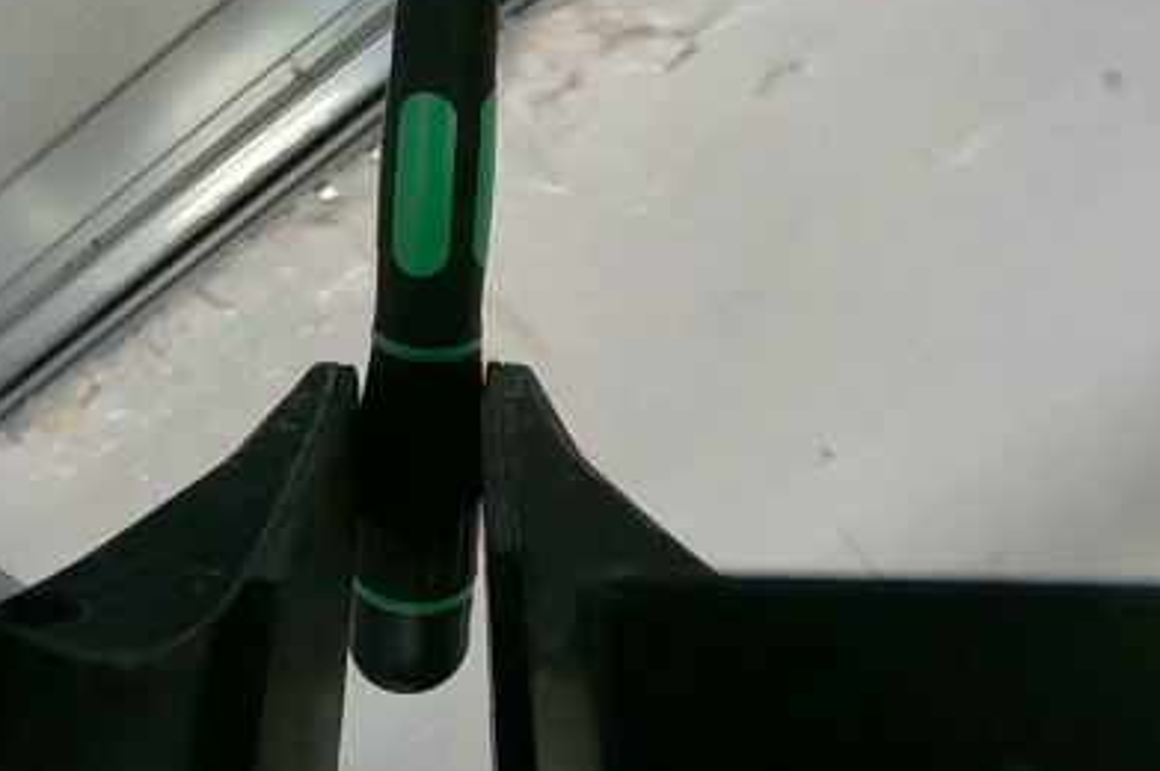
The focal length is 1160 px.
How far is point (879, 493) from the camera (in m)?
0.318
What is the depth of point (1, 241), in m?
0.248
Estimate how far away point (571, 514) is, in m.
0.093
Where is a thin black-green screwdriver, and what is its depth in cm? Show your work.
Pixel: (419, 419)
Edge pixels: (386, 110), (492, 114)
Apparent span = sqrt((492 - 386)^2 + (114 - 110)^2) = 106 px
True span: about 1.2 cm
Distance from the camera = focal length * true span / apparent span = 1160 * 1.2 / 106 = 13.1 cm
